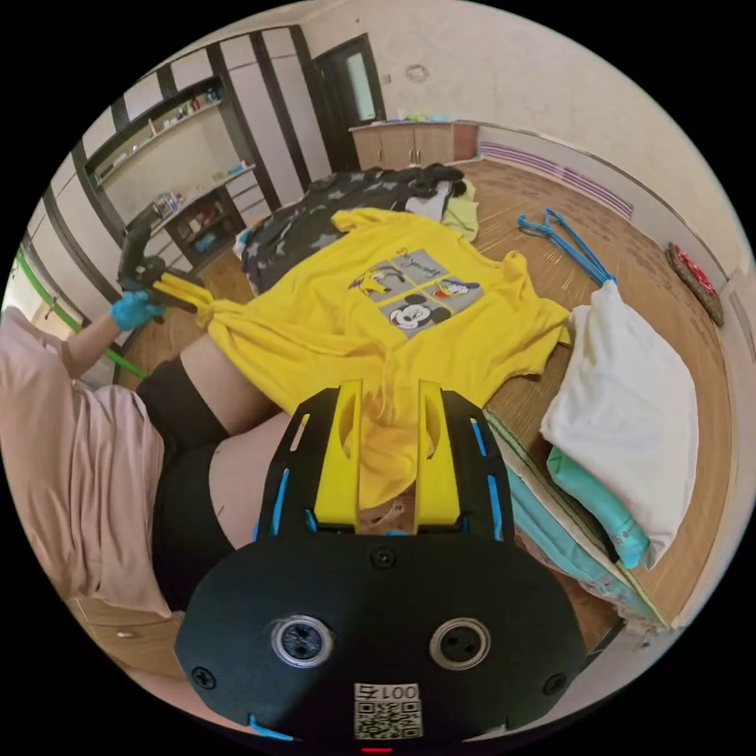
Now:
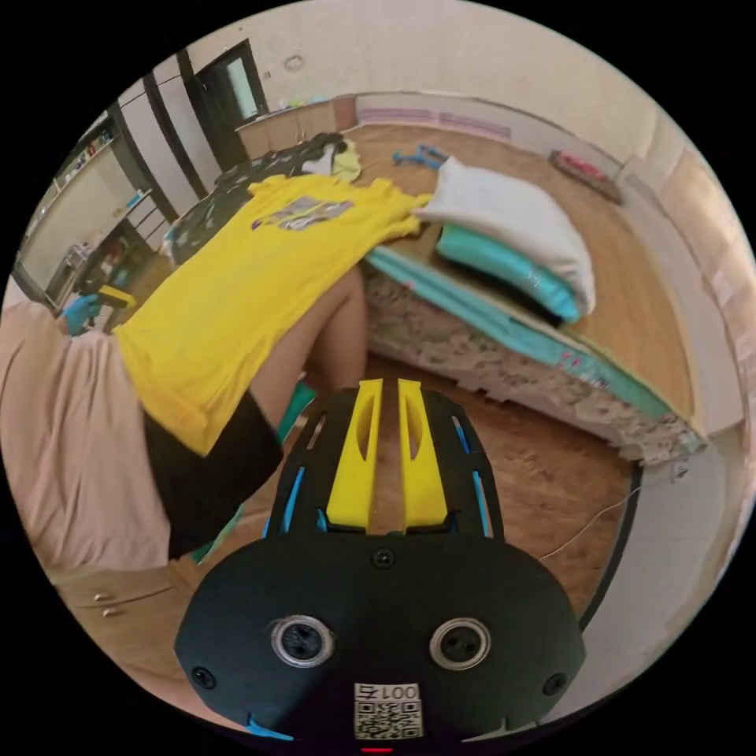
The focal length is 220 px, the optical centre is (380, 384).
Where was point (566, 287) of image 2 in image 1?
[646, 546]
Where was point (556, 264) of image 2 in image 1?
[651, 533]
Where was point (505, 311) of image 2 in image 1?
[576, 538]
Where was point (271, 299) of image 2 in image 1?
hidden
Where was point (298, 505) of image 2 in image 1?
on the gripper
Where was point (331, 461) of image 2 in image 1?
on the gripper
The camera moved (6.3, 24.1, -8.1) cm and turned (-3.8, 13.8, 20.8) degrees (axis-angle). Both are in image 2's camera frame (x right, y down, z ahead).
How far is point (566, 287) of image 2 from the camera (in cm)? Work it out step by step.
Match in image 1: (646, 546)
Lens distortion: too large to triangulate
Estimated depth ≈ 28.1 cm
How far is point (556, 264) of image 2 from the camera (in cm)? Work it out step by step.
Match in image 1: (651, 533)
Lens distortion: too large to triangulate
Estimated depth ≈ 25.5 cm
